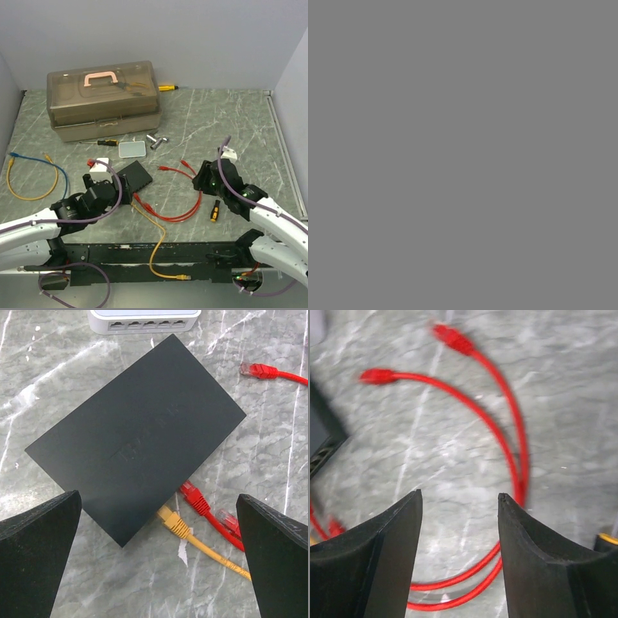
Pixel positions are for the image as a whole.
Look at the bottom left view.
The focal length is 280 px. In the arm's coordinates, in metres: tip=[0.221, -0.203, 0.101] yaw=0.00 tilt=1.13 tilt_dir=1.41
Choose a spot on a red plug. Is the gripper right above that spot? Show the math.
Red plug: at (194, 498)
Where the gripper would land: (132, 506)
Gap right in the picture ≈ 0.053 m
Gap up in the picture ≈ 0.009 m
Picture right, in the arm's axes = (cos(yaw), sin(yaw)) = (cos(0.00), sin(0.00)) = (1.000, 0.000)
Picture up, in the arm's axes = (-sin(yaw), cos(yaw)) = (0.000, 1.000)
Move = gap right × picture right + gap up × picture up = 0.053 × (1.000, 0.000) + 0.009 × (0.000, 1.000) = (0.053, 0.009) m
New position = tip + move = (0.221, -0.203) + (0.053, 0.009) = (0.274, -0.194) m
Distance to move = √(0.053² + 0.009²) = 0.054 m
Lined up (within 0.02 m)? 0.054 ≥ 0.02, so no
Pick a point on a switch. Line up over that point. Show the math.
Switch: at (144, 321)
Where the gripper would land: (132, 506)
Gap right in the picture ≈ 0.005 m
Gap up in the picture ≈ 0.166 m
Picture right, in the arm's axes = (cos(yaw), sin(yaw)) = (cos(0.00), sin(0.00)) = (1.000, 0.000)
Picture up, in the arm's axes = (-sin(yaw), cos(yaw)) = (0.000, 1.000)
Move = gap right × picture right + gap up × picture up = 0.005 × (1.000, 0.000) + 0.166 × (0.000, 1.000) = (0.005, 0.166) m
New position = tip + move = (0.221, -0.203) + (0.005, 0.166) = (0.226, -0.037) m
Distance to move = √(0.005² + 0.166²) = 0.166 m
Lined up to begin with (within 0.02 m)? 0.166 ≥ 0.02, so no
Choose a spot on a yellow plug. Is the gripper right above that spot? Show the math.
Yellow plug: at (173, 522)
Where the gripper would land: (132, 506)
Gap right in the picture ≈ 0.035 m
Gap up in the picture ≈ -0.011 m
Picture right, in the arm's axes = (cos(yaw), sin(yaw)) = (cos(0.00), sin(0.00)) = (1.000, 0.000)
Picture up, in the arm's axes = (-sin(yaw), cos(yaw)) = (0.000, 1.000)
Move = gap right × picture right + gap up × picture up = 0.035 × (1.000, 0.000) + (-0.011) × (0.000, 1.000) = (0.035, -0.011) m
New position = tip + move = (0.221, -0.203) + (0.035, -0.011) = (0.256, -0.214) m
Distance to move = √(0.035² + (-0.011)²) = 0.037 m
Lined up (within 0.02 m)? 0.037 ≥ 0.02, so no
